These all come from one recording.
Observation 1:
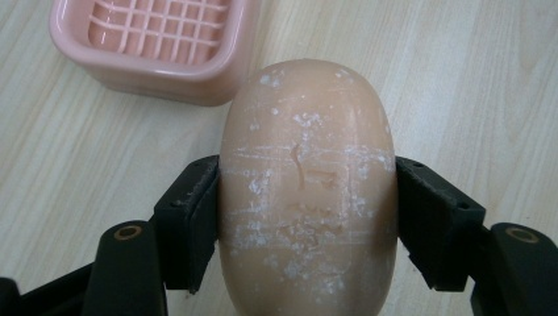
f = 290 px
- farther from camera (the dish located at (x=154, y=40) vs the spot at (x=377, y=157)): The dish located at (x=154, y=40).
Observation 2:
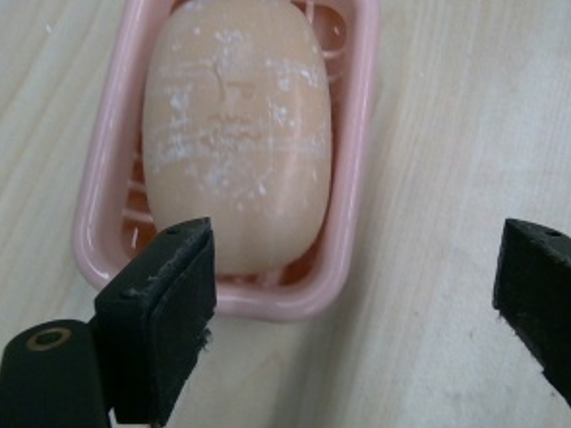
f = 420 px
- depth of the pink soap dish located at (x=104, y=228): 13.4 centimetres.
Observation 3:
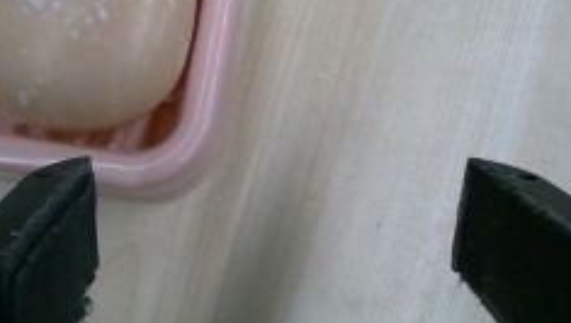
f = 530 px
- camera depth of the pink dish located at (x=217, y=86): 12.4 centimetres.
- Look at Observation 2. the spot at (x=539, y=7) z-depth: 16.8 centimetres.
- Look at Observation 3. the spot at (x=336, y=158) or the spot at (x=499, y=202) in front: The spot at (x=499, y=202).
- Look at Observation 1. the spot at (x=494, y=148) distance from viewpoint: 16.0 centimetres.
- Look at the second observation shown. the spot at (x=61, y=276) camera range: 16.3 centimetres.
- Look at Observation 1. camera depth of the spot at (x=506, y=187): 15.8 centimetres.
